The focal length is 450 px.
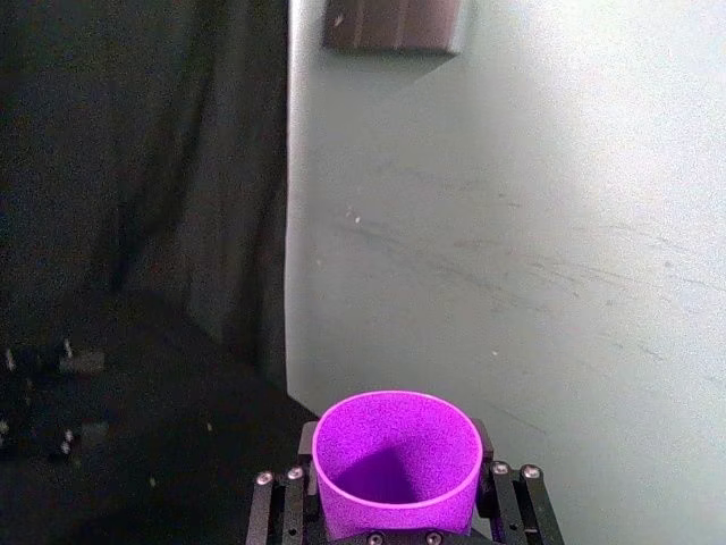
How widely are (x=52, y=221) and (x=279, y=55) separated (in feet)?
1.59

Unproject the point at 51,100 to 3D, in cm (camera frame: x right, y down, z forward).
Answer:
(-47.7, -26.5, 68.0)

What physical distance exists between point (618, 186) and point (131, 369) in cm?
68.5

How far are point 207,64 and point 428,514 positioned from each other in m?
0.88

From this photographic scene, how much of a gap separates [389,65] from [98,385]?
654mm

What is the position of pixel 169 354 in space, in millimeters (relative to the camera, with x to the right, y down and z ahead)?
(-279, 118, 644)

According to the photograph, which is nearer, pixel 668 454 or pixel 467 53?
pixel 668 454

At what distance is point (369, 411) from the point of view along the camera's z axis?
0.16 m

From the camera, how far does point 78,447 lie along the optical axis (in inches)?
13.49

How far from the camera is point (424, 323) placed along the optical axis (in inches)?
31.17

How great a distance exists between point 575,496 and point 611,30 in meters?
0.65

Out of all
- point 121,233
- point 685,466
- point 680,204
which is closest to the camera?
point 680,204

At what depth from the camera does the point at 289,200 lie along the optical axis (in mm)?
968

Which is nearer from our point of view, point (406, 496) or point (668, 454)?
point (406, 496)

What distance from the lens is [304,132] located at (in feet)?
2.98

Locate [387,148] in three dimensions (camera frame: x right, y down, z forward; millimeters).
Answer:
(44, -219, 784)

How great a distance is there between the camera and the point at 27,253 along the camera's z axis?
72.2 centimetres

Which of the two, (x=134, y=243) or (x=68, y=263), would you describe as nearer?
(x=68, y=263)

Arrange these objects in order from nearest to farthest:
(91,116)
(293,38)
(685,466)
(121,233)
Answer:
(685,466), (91,116), (121,233), (293,38)

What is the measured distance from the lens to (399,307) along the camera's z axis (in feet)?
2.70

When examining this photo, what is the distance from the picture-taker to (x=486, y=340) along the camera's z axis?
2.361 feet

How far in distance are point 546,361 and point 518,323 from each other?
68 millimetres

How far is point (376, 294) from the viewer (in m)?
0.85
